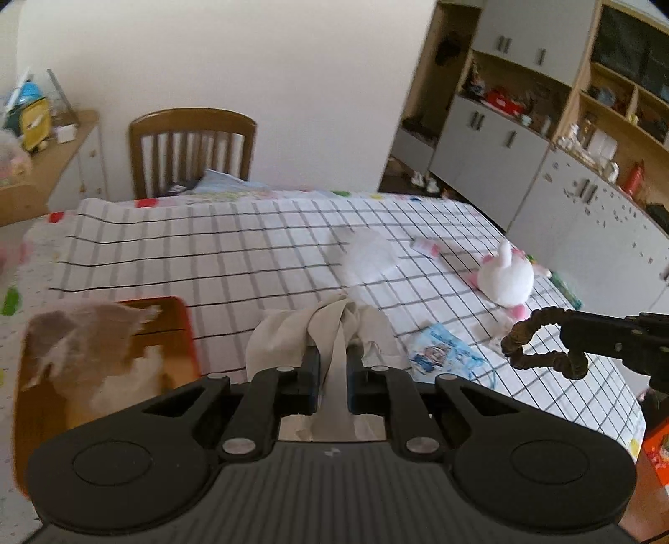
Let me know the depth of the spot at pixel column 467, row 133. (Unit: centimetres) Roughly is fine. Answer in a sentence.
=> From where the picture was taken, the spot at pixel column 467, row 133 is about 223 cm away.
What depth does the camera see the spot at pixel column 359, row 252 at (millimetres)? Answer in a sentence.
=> In camera coordinates, the spot at pixel column 359, row 252 has a depth of 459 mm.
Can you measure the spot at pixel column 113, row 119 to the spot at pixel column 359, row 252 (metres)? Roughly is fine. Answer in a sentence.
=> The straight-line distance between the spot at pixel column 113, row 119 and the spot at pixel column 359, row 252 is 1.01 m.
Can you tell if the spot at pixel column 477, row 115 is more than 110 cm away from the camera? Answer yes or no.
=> yes
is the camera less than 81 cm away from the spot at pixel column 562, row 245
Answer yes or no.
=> no
